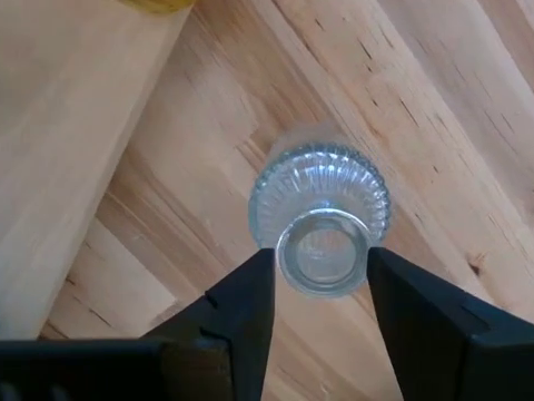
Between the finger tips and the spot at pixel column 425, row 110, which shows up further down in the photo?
the finger tips

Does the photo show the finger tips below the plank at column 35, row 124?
yes

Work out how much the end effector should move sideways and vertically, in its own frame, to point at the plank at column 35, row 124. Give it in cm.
left: 14.2; up: 2.8

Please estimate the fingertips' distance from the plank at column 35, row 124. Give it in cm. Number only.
16.9

